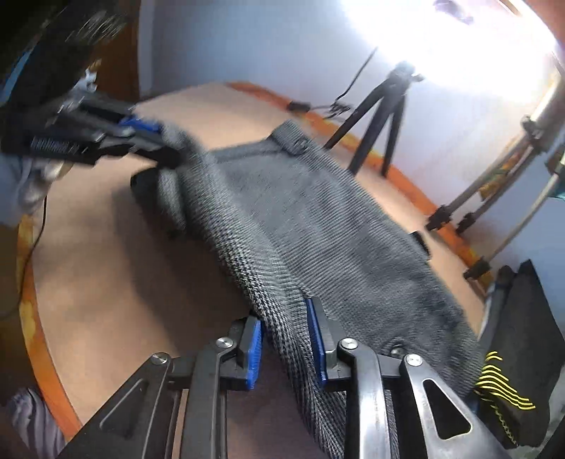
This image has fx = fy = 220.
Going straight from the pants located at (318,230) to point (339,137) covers 7.4in.
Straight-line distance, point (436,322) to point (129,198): 14.7in.
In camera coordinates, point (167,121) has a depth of 12.7in.
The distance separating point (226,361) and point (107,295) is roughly 6.7in.
